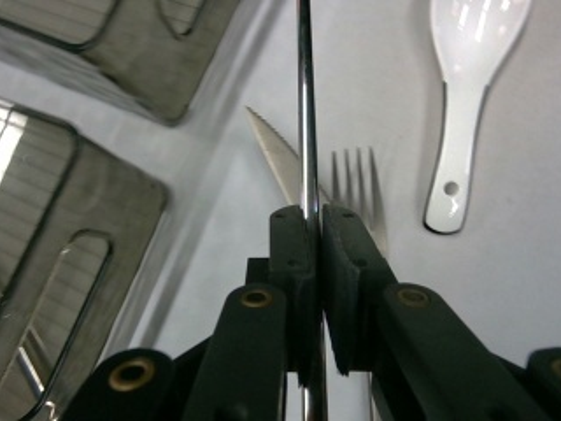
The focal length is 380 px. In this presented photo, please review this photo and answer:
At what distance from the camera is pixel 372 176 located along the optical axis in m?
0.187

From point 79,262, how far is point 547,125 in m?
0.244

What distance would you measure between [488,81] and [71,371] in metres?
0.235

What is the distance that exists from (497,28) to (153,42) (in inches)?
6.28

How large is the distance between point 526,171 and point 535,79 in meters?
0.045

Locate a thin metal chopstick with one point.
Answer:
[307,106]

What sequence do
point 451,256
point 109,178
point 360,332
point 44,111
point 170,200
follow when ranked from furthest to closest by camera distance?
point 44,111, point 170,200, point 451,256, point 109,178, point 360,332

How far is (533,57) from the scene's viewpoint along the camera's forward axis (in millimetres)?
182

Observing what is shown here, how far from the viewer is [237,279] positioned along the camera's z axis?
0.623ft

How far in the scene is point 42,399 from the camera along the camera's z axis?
0.162 meters

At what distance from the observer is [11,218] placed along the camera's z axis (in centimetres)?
21.9

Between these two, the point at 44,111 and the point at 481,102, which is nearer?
the point at 481,102

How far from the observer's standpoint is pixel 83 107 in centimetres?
22.6

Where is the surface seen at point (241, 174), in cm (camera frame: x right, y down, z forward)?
(-2.1, -1.9, 20.0)

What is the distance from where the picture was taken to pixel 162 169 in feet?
0.685

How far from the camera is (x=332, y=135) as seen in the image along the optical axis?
0.194 meters

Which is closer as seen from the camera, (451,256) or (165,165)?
(451,256)

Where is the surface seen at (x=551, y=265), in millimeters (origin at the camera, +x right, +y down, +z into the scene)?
(119, 24, 166)
